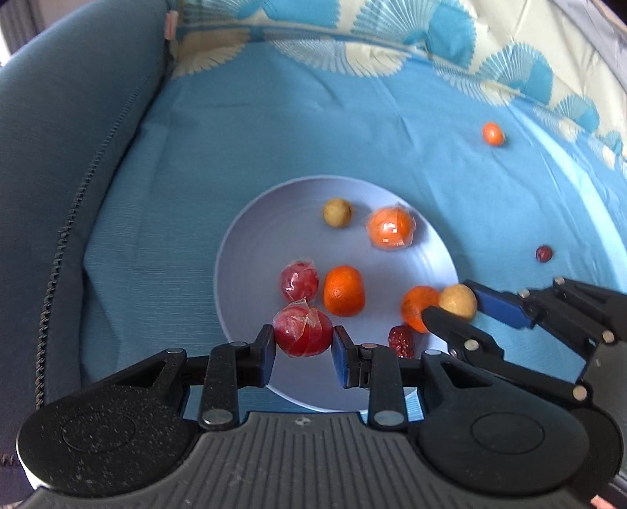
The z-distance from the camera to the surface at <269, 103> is 0.335 m.
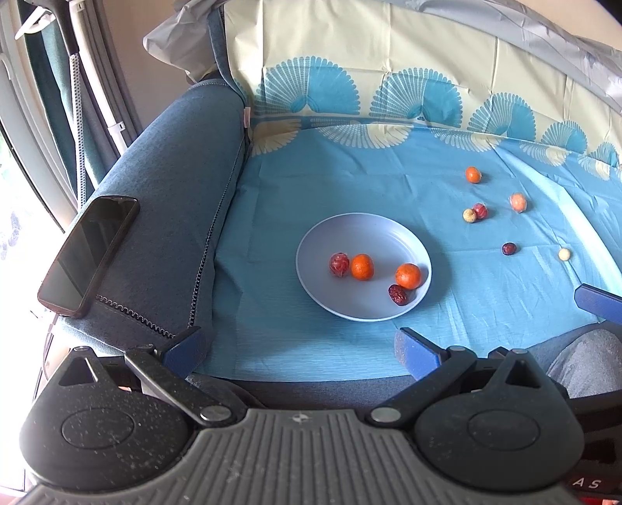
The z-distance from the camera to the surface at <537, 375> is 0.067 m.
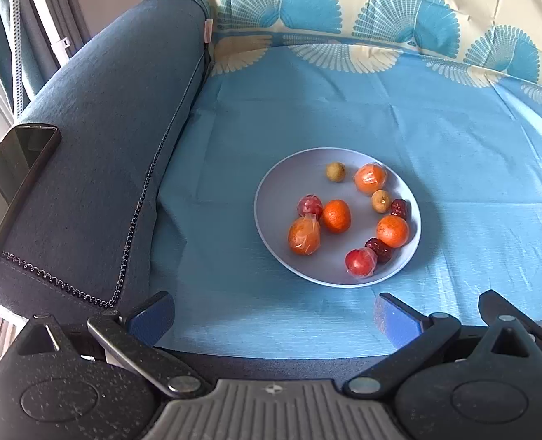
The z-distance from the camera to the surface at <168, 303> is 0.129 m.
